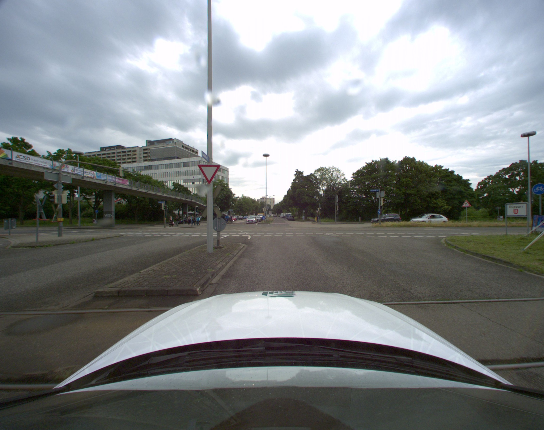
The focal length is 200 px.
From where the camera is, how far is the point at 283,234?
45.1 ft

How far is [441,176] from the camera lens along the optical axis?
4307 cm

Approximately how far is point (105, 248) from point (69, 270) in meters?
3.64

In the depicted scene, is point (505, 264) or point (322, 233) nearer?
point (505, 264)

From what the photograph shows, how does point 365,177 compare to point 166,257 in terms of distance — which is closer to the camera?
point 166,257

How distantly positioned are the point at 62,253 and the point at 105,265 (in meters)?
3.67

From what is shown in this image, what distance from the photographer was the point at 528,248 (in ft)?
24.7

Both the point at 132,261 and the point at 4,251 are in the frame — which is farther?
the point at 4,251

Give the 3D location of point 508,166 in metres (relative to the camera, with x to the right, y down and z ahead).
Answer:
(54.55, -10.85, 47.72)

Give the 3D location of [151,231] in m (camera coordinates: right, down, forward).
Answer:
(-11.51, 1.63, 18.86)

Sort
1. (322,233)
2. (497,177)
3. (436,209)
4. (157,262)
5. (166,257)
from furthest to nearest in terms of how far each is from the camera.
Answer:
1. (497,177)
2. (436,209)
3. (322,233)
4. (166,257)
5. (157,262)

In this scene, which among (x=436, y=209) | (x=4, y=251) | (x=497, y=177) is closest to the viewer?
(x=4, y=251)

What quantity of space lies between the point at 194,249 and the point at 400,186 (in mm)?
44938

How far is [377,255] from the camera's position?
6.98 m

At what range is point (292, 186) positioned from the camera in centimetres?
5737

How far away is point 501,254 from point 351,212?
48.7m

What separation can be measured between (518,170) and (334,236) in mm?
57942

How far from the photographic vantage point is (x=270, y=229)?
1924 centimetres

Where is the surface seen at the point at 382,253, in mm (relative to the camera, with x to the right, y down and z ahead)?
(3799, 1391, 7245)

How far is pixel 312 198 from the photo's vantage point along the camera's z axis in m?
54.7

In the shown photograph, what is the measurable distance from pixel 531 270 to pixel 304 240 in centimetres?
727

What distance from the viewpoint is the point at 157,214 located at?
170 feet

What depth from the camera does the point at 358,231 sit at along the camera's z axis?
15.6 meters
